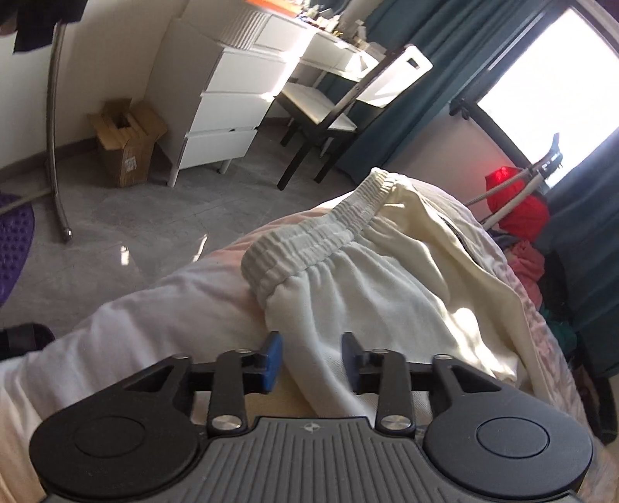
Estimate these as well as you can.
Seen from the camera, of pixel <298, 70> and pixel <191, 311> the further one is pixel <298, 70>.
Relative to the camera, pixel <166, 122> sits at a depth of 3.0 ft.
In the comparison between pixel <164, 96> and pixel <372, 48>, the closer to the camera is pixel <164, 96>.
Looking through the camera, pixel <501, 180> is about 3.9 ft away.
From where the picture was taken, pixel <322, 150> is about 6.1 ft away.
